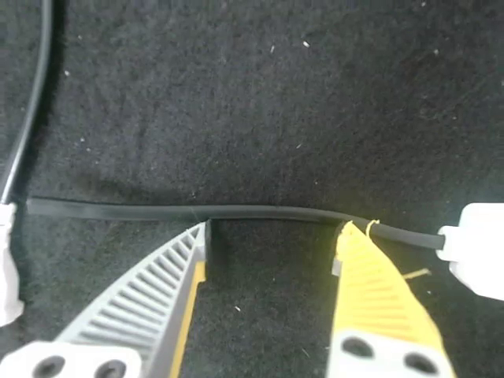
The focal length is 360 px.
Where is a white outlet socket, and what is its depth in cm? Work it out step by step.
Pixel: (480, 248)
Endpoints: (469, 204), (469, 289)
Span in pixels = 289 − 204 = 85 px
True span ≈ 2.7 cm
Depth = focal length × true span ÷ span in pixels = 360 × 2.7 ÷ 85 = 11.4 cm
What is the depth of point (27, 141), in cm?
11.2
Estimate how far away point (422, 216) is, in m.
0.125
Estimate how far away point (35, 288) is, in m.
0.123
